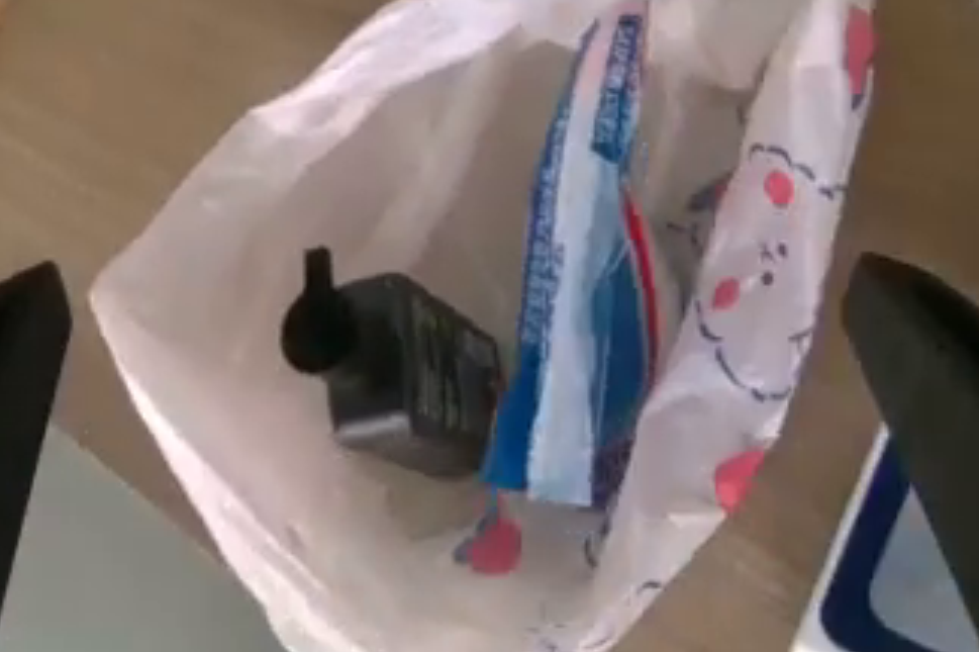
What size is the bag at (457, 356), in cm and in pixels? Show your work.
Actual span: about 29.2 cm
Edges: (218, 543), (871, 35)
Span in pixels = sqrt((871 - 218)^2 + (543 - 35)^2) = 827 px
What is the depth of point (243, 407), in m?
0.46
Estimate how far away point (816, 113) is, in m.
0.32
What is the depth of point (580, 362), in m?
0.31
